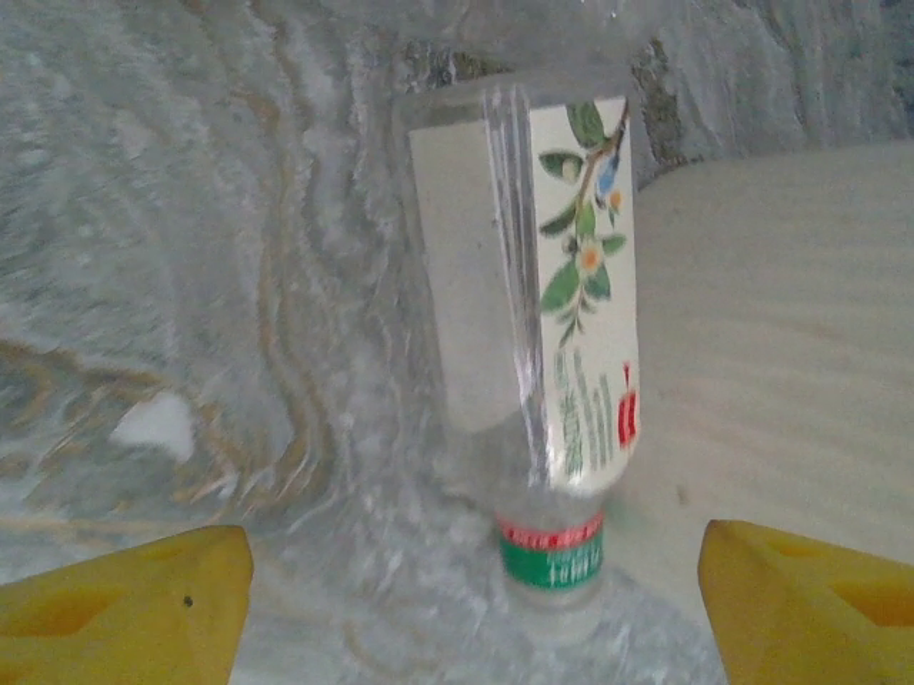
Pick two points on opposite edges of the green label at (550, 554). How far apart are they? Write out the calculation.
Real size: about 3.7 cm
Opposite edges: (503, 558), (601, 551)
Apparent size = sqrt((601 - 503)^2 + (558 - 551)^2) = 98 px
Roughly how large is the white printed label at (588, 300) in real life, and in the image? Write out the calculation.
Real size: about 11.6 cm
Opposite edges: (578, 104), (599, 490)
Apparent size = sqrt((599 - 578)^2 + (490 - 104)^2) = 387 px
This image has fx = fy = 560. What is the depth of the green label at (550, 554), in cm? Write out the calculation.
Depth = focal length * real size / apparent size = 560 * 3.7 / 98 = 21.1 cm
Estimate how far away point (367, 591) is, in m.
0.210
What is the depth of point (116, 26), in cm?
12.9
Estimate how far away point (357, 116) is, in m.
0.169
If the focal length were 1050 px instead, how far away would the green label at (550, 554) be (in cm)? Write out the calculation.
Depth = focal length * real size / apparent size = 1050 * 3.7 / 98 = 39.6 cm
